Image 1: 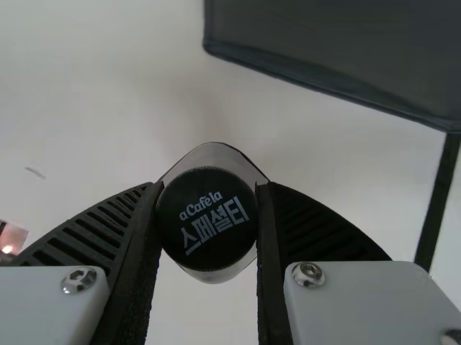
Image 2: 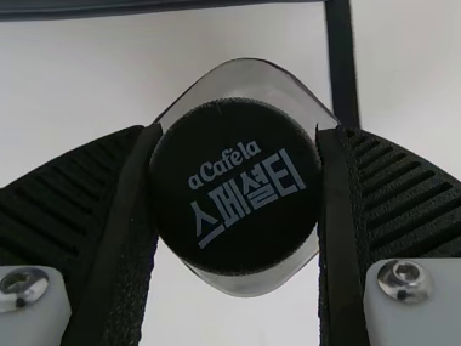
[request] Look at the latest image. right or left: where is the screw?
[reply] Left.
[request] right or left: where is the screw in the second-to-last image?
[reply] Left.
